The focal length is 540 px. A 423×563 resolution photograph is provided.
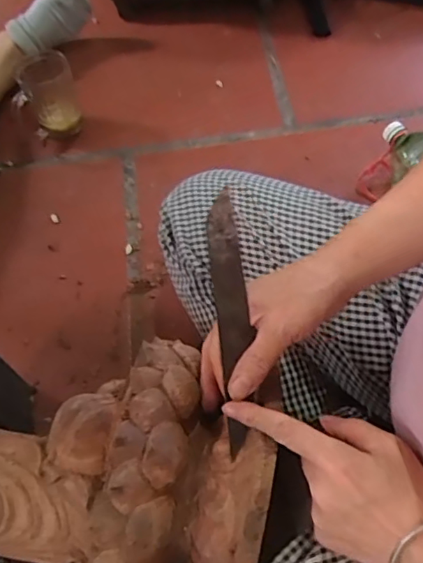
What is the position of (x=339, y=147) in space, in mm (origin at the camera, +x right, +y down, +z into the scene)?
(195, -204, 811)

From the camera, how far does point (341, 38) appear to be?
37.80 inches

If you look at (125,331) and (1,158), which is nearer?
(125,331)

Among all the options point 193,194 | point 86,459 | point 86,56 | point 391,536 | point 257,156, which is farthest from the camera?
point 86,56

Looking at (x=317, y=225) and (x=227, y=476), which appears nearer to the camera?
(x=227, y=476)

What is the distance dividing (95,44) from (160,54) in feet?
0.40

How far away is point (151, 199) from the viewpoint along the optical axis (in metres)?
0.79

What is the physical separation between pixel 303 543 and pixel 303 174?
21.27 inches

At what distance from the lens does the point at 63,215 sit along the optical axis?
2.519 feet

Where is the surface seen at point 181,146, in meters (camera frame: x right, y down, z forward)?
(-0.047, -0.209, 0.837)

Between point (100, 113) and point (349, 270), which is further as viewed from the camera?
point (100, 113)

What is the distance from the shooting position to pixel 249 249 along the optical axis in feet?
1.72

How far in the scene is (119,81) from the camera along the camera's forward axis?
2.927 feet

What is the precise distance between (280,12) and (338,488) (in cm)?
88.3

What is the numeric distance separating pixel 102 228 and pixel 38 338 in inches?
7.03

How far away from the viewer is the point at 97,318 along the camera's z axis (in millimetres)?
689

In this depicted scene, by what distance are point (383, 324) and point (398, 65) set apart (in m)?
0.65

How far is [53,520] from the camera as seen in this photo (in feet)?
1.28

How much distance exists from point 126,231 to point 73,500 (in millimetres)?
440

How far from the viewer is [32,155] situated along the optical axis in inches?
33.43

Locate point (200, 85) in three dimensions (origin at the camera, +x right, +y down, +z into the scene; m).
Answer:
(-0.018, -0.326, 0.893)

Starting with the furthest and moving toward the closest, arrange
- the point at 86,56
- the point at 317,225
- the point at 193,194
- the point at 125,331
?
the point at 86,56 > the point at 125,331 > the point at 193,194 > the point at 317,225

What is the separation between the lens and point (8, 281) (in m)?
0.71
